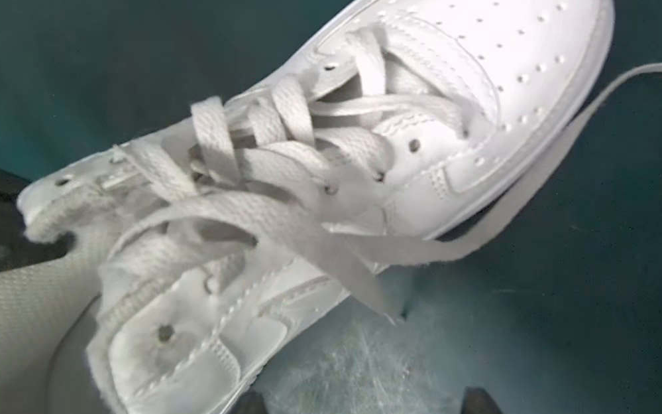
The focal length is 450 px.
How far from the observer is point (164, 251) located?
12.1cm

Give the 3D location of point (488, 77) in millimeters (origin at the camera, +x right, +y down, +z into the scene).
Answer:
(56, -43, 154)

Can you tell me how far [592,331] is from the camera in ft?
0.577

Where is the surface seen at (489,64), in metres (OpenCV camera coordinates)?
(0.057, -0.048, 0.155)

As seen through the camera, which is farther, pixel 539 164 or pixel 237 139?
pixel 539 164

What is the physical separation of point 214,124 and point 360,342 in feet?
0.377

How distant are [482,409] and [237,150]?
9.0cm

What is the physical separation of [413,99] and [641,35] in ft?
0.360

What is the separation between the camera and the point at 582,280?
0.178 metres

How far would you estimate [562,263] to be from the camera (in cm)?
18.0

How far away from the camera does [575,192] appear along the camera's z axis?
0.593 ft

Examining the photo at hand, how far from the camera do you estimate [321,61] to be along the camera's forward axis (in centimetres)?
15.9

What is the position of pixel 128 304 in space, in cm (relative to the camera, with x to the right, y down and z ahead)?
(-5.1, 2.3, 11.7)

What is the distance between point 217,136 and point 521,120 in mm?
106

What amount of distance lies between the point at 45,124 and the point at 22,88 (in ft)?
0.098

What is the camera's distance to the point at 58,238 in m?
0.140

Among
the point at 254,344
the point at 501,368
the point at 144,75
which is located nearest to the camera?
the point at 254,344

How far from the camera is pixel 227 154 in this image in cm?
12.9

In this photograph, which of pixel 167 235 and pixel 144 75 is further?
pixel 144 75

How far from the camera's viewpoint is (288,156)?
0.443 ft

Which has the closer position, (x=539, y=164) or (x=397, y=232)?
(x=397, y=232)

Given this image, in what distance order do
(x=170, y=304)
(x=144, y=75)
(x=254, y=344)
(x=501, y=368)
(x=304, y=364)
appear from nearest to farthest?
(x=170, y=304) < (x=254, y=344) < (x=501, y=368) < (x=304, y=364) < (x=144, y=75)

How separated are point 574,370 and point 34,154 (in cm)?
29.2
